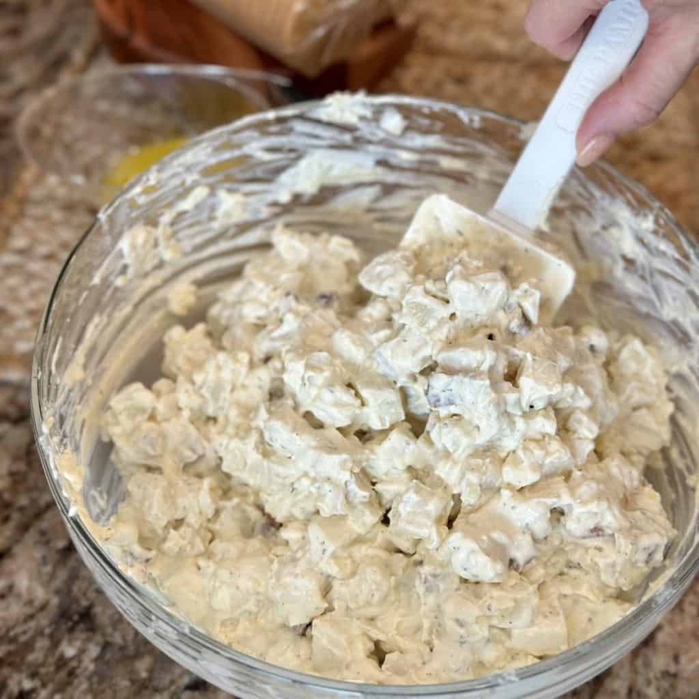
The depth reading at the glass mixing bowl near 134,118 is 29 inches.
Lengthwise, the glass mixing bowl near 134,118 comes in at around 6 inches.
